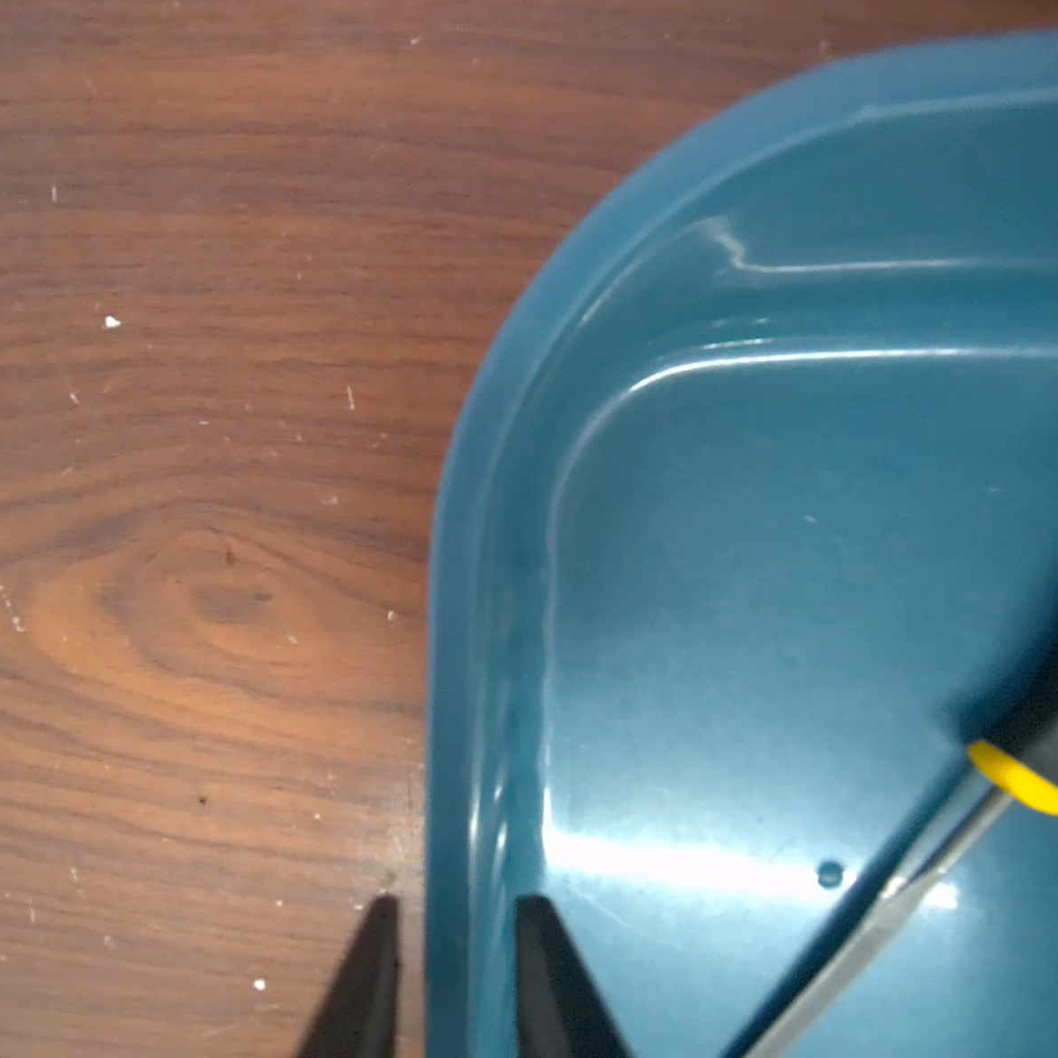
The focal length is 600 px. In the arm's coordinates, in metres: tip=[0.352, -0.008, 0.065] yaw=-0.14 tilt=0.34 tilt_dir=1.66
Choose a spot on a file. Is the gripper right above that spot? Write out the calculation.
File: pixel (1040, 747)
Where the gripper would land: (464, 766)
Error right in the picture ~ 0.112 m
Error up in the picture ~ 0.016 m
Picture right, in the arm's axes = (cos(yaw), sin(yaw)) = (cos(-0.14), sin(-0.14)) = (0.990, -0.140)
Picture up, in the arm's axes = (-sin(yaw), cos(yaw)) = (0.140, 0.990)
Move = error right * picture right + error up * picture up = 0.112 * (0.990, -0.140) + 0.016 * (0.140, 0.990) = (0.113, 0.000) m
Goal = tip + move = (0.352, -0.008) + (0.113, 0.000) = (0.465, -0.008) m
Distance to move = sqrt(0.113**2 + 0.000**2) = 0.113 m
Lined up (within 0.02 m)? 0.113 >= 0.02, so no
